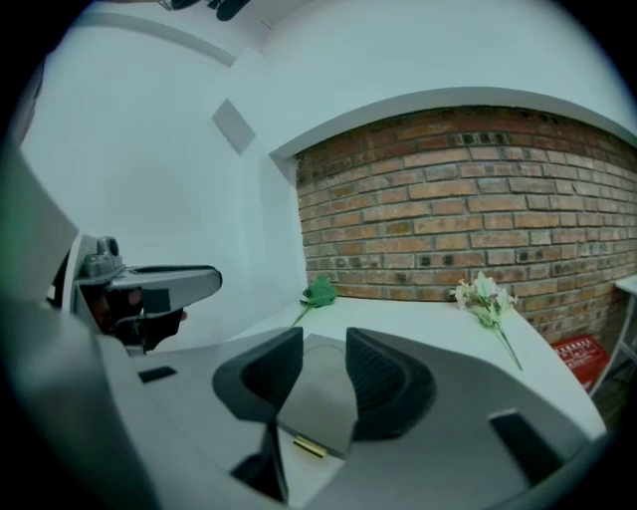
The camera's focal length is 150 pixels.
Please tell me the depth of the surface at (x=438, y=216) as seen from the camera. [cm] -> 42
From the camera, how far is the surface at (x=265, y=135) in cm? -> 54
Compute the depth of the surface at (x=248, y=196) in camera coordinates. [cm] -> 56
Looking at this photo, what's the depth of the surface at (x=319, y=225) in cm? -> 65
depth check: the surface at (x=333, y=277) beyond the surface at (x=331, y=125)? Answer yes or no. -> Yes.
